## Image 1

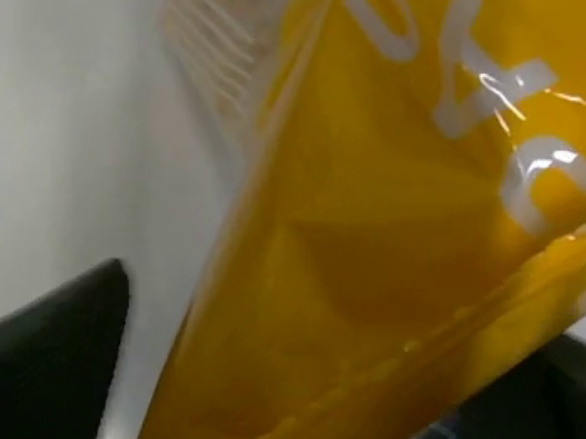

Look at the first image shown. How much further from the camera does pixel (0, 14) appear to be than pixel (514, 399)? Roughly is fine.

22 centimetres.

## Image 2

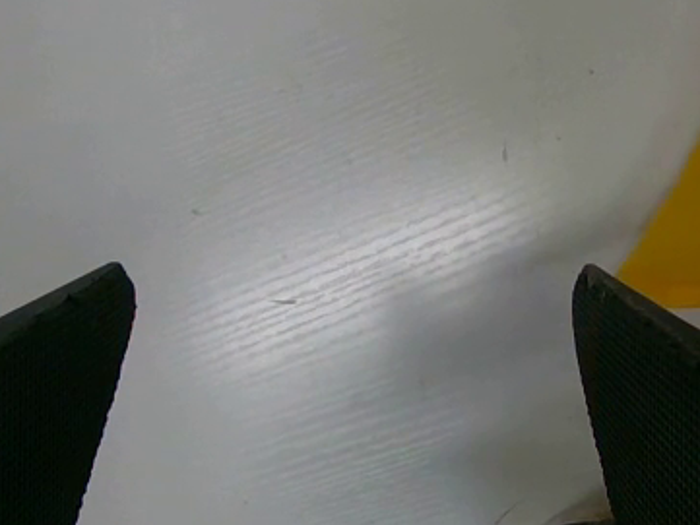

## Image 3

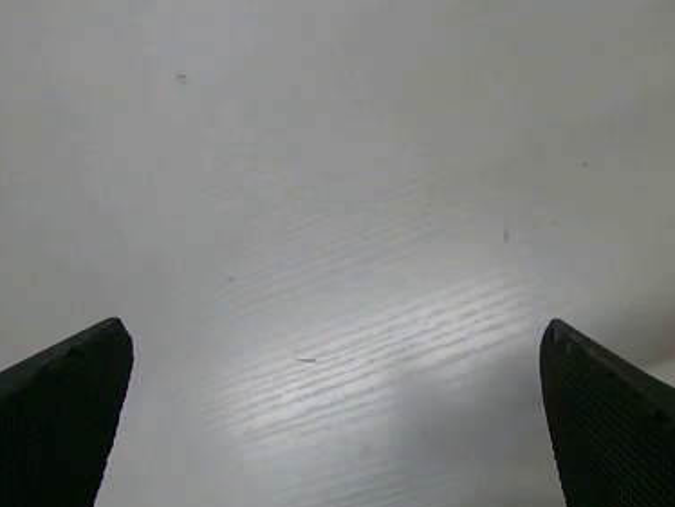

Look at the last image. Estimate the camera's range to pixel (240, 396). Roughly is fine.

36 centimetres.

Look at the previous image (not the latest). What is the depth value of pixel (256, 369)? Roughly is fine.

34 centimetres.

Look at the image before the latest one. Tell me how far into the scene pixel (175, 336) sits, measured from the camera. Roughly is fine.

35 centimetres.

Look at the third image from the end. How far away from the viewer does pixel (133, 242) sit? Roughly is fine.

31 centimetres.

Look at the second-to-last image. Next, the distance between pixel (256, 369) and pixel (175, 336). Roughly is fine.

4 centimetres.

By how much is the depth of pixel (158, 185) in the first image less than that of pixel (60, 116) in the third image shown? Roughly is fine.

9 centimetres.

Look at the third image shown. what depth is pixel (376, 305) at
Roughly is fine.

35 centimetres.

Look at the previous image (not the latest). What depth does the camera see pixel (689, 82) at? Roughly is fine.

31 centimetres.

